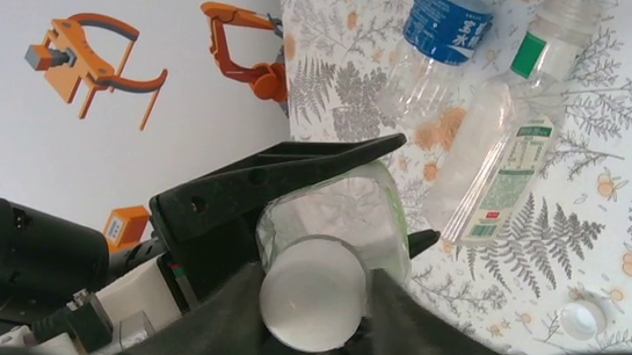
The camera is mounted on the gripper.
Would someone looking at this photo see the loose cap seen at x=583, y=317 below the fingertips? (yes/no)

yes

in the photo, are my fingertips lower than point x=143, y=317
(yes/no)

no

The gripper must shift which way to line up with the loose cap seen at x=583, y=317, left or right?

right

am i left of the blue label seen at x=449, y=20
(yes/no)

yes

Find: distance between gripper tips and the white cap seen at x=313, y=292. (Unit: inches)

0.5

